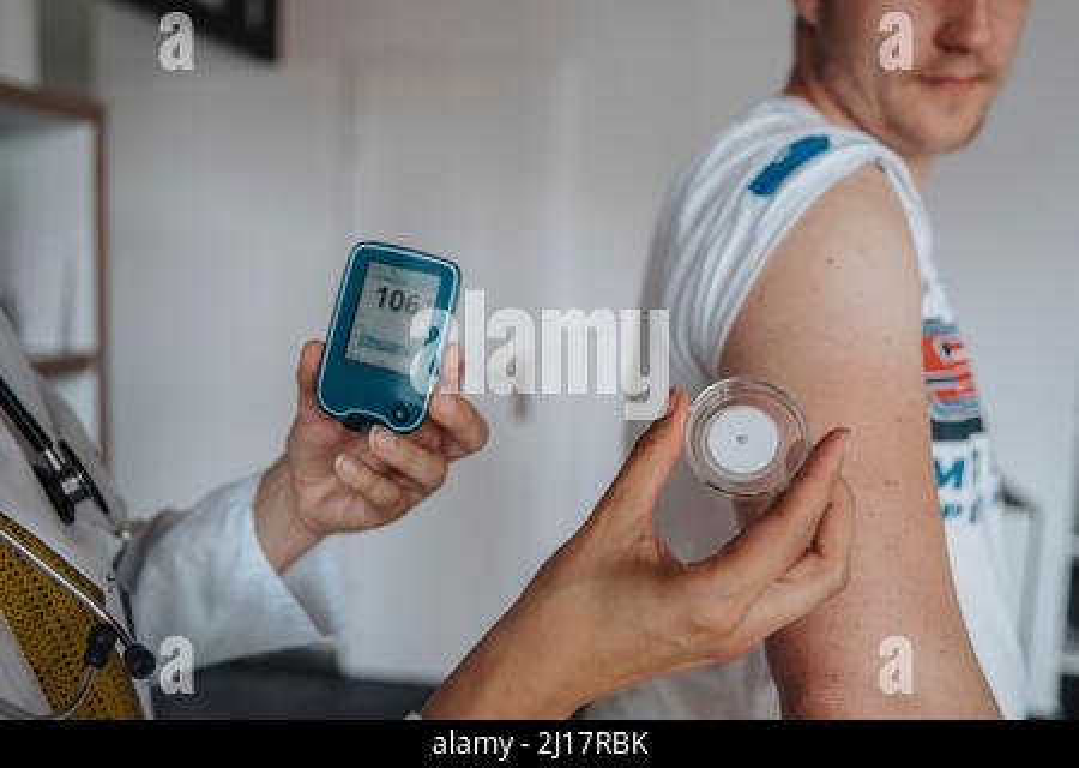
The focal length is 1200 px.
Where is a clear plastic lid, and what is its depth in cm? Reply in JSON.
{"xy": [746, 438], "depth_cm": 52.6}
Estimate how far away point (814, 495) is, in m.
0.47
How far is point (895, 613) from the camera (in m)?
0.55
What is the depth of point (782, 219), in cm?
57.9
